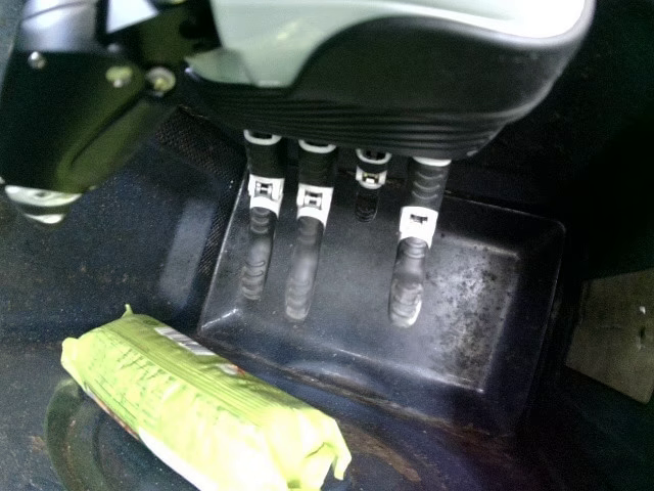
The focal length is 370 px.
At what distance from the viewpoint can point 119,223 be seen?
247 millimetres

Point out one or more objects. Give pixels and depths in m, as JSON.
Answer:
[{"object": "green biscuit packet", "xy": [209, 404], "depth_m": 0.125}]

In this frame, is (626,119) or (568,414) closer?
(626,119)

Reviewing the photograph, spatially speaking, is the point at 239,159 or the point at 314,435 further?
the point at 239,159

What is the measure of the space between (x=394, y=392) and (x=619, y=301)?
203 mm

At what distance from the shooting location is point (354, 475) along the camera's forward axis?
176 mm

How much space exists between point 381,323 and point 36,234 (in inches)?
11.02

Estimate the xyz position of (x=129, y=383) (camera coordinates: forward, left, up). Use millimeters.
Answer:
(134, 90, -69)

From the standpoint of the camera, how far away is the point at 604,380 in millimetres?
143

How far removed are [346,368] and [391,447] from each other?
10.5 centimetres

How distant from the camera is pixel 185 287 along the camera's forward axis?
1.056 feet

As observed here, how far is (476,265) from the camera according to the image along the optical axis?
12.28 inches

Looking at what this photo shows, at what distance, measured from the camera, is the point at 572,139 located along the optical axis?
0.17m

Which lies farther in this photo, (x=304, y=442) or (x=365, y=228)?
(x=365, y=228)

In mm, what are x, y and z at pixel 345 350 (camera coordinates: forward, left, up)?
(330, -4, -118)

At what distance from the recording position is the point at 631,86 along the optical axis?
11.1 cm

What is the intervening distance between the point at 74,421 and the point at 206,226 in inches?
8.90

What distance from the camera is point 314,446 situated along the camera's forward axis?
0.13 m
